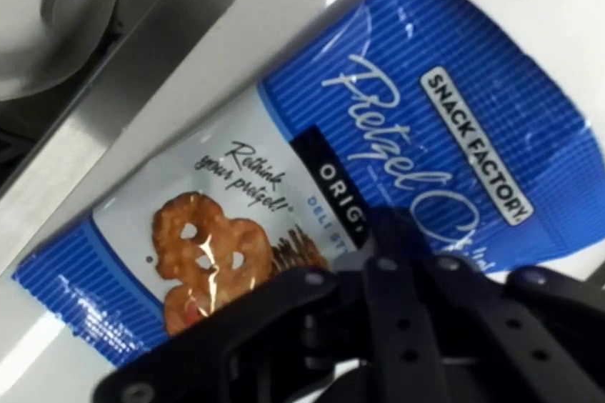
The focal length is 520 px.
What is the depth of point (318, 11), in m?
0.177
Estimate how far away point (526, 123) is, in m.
0.158
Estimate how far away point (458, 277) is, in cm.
12.2
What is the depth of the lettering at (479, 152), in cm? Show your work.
Physical span ≈ 5.6 cm
Edge pixels: (428, 71), (523, 221)
Span in the image = √((523 - 428)² + (221 - 71)²) = 178 px
Distance = focal length × physical span / span in the image = 520 × 5.6 / 178 = 16.4 cm
